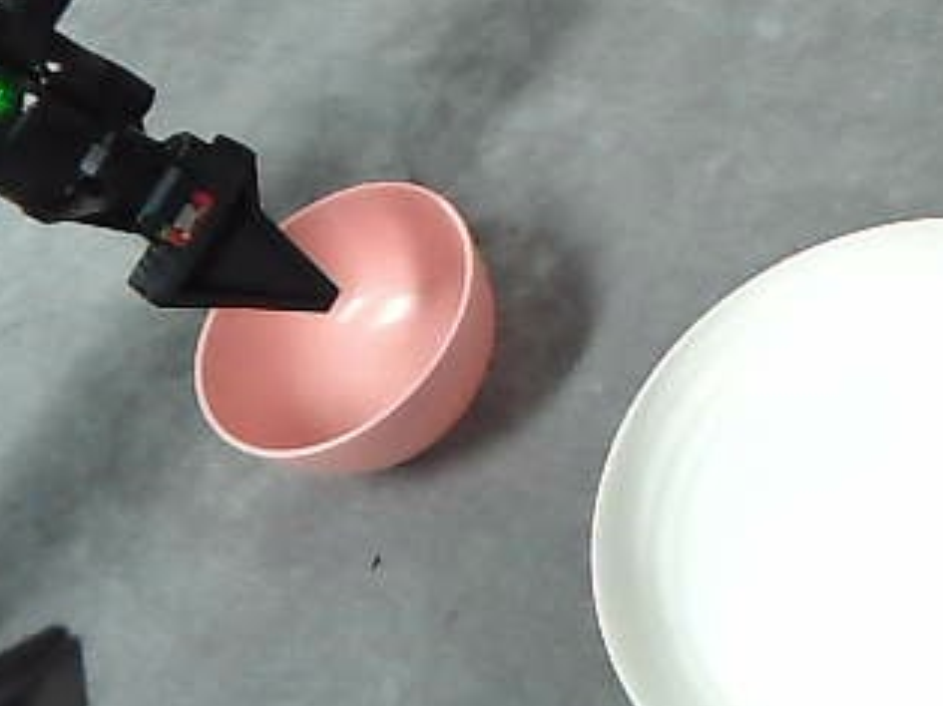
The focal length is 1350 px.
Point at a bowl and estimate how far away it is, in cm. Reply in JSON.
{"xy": [357, 384], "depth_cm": 53.6}
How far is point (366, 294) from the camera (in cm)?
54.3
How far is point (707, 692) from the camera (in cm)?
40.6
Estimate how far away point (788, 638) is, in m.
0.408
